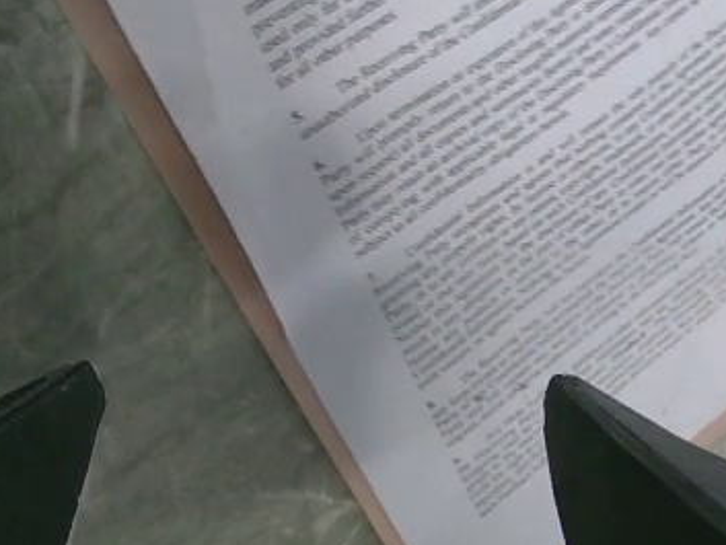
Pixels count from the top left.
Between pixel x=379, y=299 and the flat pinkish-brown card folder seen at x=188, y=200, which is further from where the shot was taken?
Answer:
Pixel x=379, y=299.
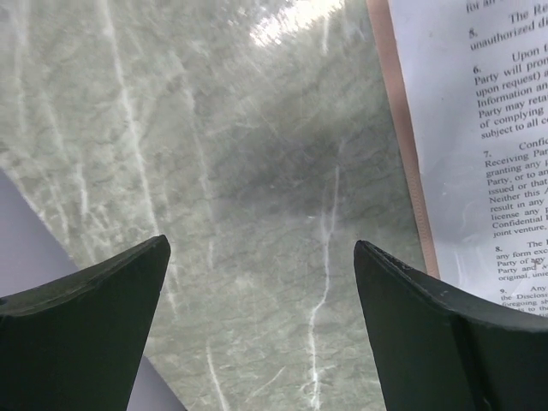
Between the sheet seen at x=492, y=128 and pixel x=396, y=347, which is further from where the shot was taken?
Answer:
The sheet seen at x=492, y=128.
